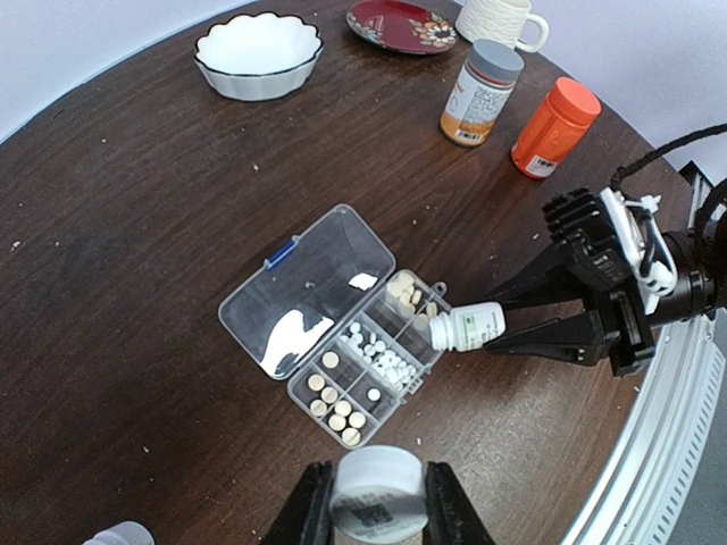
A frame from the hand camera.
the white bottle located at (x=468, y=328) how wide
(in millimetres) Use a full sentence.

A gripper closing on the white bottle located at (x=468, y=328) needs an opening of about 28 mm.

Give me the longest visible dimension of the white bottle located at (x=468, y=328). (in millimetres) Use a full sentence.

The longest side of the white bottle located at (x=468, y=328) is approximately 47 mm.

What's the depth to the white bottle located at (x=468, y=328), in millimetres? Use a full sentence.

Along the camera's viewing axis, the white bottle located at (x=468, y=328) is 235 mm out.

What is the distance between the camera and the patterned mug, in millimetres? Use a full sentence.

From the lens, the patterned mug is about 437 mm away.

